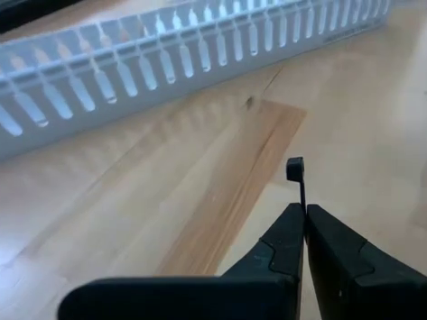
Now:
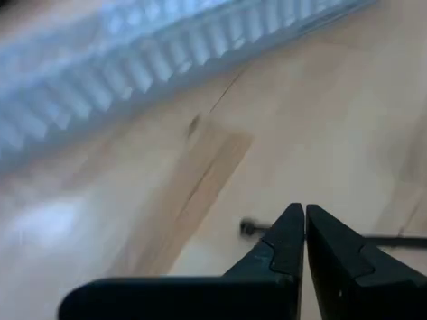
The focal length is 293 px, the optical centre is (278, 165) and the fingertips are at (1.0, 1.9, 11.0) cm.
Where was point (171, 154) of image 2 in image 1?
[232, 124]
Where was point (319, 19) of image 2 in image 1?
[340, 34]
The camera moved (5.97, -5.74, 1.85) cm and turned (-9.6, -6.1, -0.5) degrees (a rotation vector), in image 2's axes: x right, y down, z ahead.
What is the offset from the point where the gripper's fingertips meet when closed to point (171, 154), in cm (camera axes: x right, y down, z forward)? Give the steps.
In image 1: (232, 124)
Lens distortion: small
Corrected for the turn = (232, 124) rotated by (9.6, 6.1, 0.5) degrees = (263, 73)
Disparity in x = 263 - 171 = 92 px
Pixels from centre = 263 - 278 = -15 px
Depth = (focal length * move right - pixels from centre * move ahead) / disparity = (293 * 5.97 - (-15) * 1.85) / 92 = (1749.21 - (-27.75)) / 92 = 1776.96 / 92 = 19.3 cm
Right of the camera = (x - centre x) * depth / focal length = (171 - 278) * 19.3 / 293 = -7.0 cm
Down from the camera = (y - centre y) * depth / focal length = (154 - 165) * 19.3 / 293 = -0.7 cm
From the fingertips = (right, down, depth) - fingertips = (-7.0, -0.7, 19.3) - (1.0, 1.9, 11.0) = (-8.0, -2.6, 8.3) cm
Between the fingers? no
